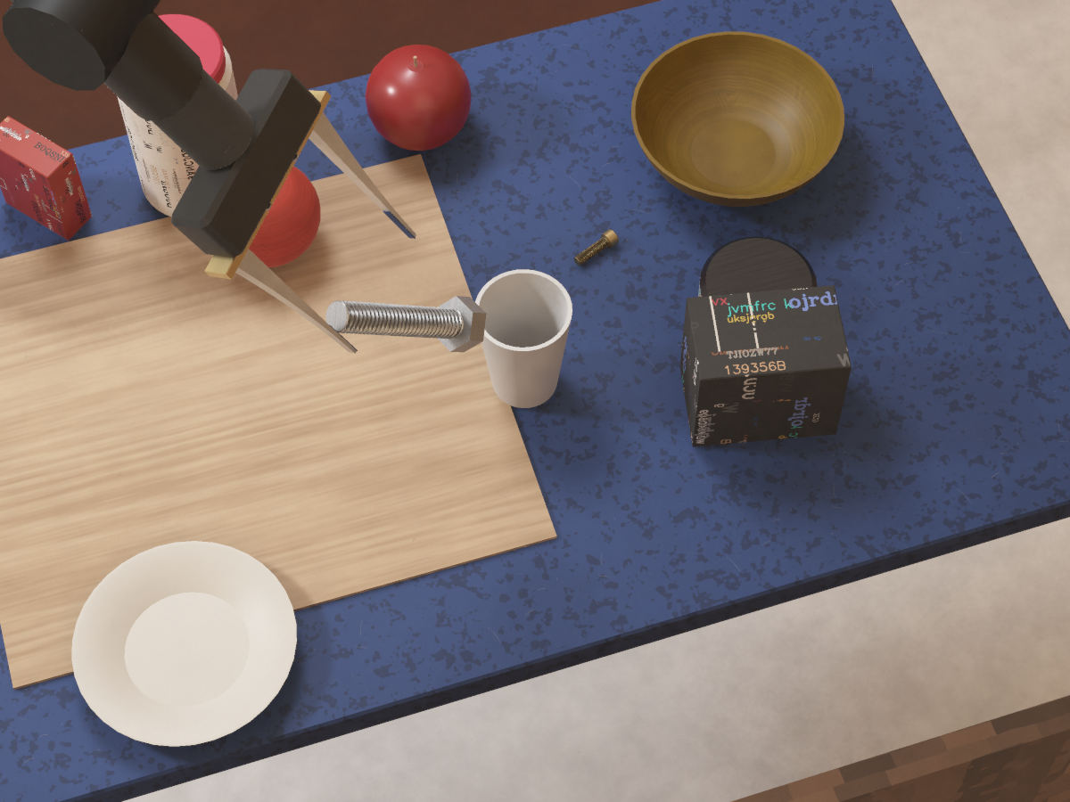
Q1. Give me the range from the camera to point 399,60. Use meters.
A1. Looking through the camera, point 399,60 is about 1.60 m away.

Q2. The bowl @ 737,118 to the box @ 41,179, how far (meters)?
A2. The distance of the bowl @ 737,118 from the box @ 41,179 is about 0.53 m.

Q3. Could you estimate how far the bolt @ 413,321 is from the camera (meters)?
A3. In camera coordinates, the bolt @ 413,321 has a depth of 1.32 m.

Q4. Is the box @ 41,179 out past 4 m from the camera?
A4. no

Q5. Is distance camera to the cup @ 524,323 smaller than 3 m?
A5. yes

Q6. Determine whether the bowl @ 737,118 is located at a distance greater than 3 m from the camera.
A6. no

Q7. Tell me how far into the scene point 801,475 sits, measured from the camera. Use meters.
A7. Point 801,475 lies at roughly 1.50 m from the camera.

